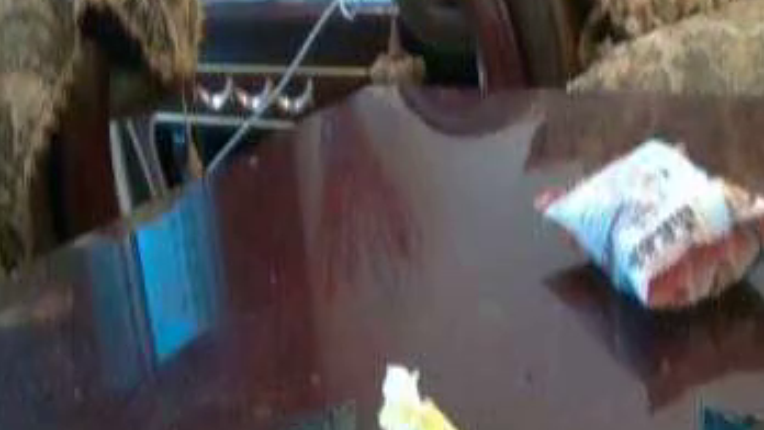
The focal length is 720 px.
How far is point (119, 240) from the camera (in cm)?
44.9
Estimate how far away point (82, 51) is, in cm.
84.6
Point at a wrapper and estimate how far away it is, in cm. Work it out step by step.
Pixel: (670, 231)
Edge pixels: (631, 152), (732, 284)
Size in pixels = √((732 - 631)² + (284 - 152)²) = 166 px
Real size ≈ 7.2 cm
Distance = focal length × real size / size in pixels = 720 × 7.2 / 166 = 31.2 cm
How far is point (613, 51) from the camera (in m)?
1.112
